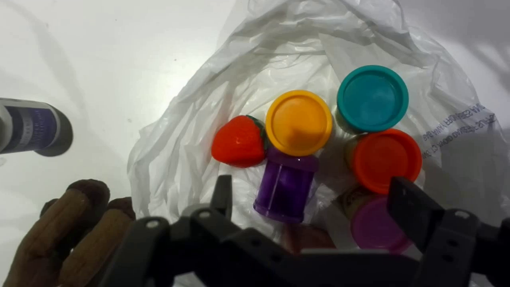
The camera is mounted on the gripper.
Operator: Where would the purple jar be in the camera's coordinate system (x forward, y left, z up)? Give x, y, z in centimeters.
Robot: (24.4, -2.3, -3.8)
